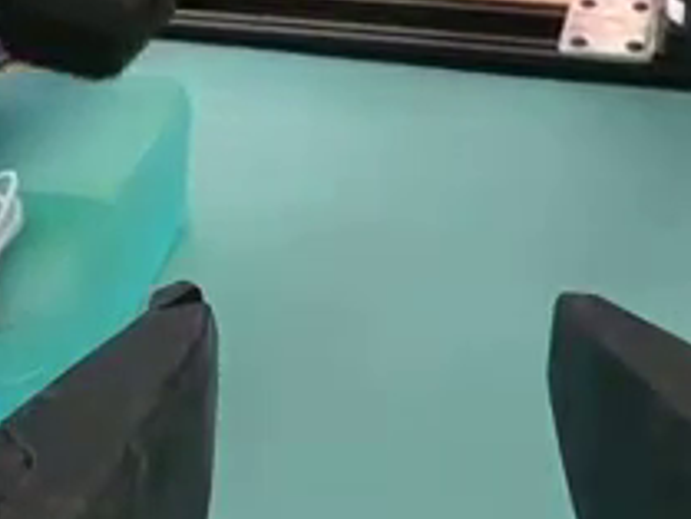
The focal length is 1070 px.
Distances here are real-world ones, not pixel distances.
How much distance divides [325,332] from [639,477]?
0.351m

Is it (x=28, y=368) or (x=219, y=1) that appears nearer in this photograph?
(x=28, y=368)

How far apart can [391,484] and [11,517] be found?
32.0cm

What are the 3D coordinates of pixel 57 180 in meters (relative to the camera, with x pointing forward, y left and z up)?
(0.510, 0.139, 0.039)

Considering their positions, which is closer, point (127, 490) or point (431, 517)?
point (127, 490)

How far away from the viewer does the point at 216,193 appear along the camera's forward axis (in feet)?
1.706

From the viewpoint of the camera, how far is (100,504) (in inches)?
2.58

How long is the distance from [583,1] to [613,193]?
178 millimetres

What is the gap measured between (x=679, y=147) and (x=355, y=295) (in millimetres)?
193

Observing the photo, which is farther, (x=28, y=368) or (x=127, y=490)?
(x=28, y=368)

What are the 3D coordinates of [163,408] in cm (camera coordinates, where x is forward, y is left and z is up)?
(8.1, 1.4, -1.1)

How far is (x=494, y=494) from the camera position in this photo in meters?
0.370

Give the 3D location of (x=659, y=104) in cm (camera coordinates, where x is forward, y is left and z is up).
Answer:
(56.6, -16.4, 8.3)

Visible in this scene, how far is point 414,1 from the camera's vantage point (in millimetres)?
660

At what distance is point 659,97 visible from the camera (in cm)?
57.3

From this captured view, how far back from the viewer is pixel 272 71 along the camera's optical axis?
2.029ft

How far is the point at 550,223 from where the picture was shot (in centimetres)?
48.9

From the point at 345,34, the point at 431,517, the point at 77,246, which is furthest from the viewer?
the point at 345,34

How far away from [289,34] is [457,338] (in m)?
0.274

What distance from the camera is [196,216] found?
505 millimetres

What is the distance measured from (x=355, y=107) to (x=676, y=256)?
0.194 meters

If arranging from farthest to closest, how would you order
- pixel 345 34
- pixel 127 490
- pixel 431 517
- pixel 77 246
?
pixel 345 34 > pixel 77 246 > pixel 431 517 > pixel 127 490

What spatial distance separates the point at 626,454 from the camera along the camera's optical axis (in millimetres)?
91
